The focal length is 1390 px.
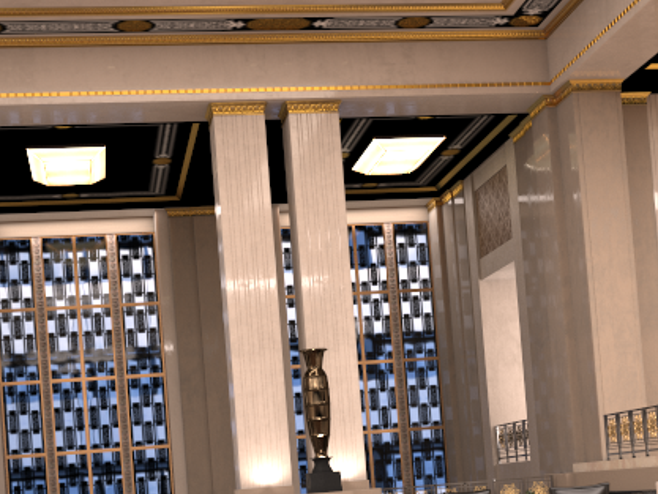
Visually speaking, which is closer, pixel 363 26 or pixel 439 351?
pixel 363 26

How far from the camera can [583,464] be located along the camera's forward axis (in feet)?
61.7

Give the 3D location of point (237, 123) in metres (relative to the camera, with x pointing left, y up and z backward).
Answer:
(1.24, 1.65, -19.44)

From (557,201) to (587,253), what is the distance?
1136 millimetres

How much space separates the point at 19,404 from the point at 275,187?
617cm

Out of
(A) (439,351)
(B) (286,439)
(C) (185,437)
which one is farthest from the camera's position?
(A) (439,351)

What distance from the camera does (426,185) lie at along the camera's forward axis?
2629 cm

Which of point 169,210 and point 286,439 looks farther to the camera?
point 169,210

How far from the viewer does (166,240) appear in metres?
25.8

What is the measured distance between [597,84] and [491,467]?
7622 mm

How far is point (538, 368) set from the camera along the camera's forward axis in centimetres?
2132

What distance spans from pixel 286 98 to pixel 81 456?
30.4 ft

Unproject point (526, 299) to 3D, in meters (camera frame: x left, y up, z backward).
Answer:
(-3.11, -0.82, -21.92)

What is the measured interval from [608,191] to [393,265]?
322 inches

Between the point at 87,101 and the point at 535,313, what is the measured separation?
7.42m

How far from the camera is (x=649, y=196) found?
20233mm

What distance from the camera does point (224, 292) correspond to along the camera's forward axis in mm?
19218

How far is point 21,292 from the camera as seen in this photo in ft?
84.7

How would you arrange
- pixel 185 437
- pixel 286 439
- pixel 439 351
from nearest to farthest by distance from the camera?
pixel 286 439 < pixel 185 437 < pixel 439 351

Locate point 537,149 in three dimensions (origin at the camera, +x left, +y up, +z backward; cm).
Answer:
(-305, 141, -2067)

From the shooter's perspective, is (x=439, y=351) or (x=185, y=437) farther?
(x=439, y=351)

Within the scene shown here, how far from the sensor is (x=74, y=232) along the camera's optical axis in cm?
2614

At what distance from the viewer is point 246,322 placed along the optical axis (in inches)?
746
